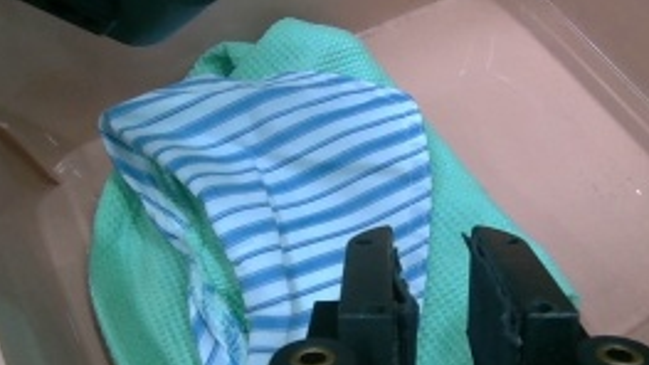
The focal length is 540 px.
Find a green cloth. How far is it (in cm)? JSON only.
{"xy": [139, 277], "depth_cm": 18.4}
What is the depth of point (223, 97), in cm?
18.8
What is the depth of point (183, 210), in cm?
17.8
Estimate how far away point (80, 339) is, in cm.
18.5
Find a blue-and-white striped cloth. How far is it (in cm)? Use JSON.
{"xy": [280, 161], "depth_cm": 18.7}
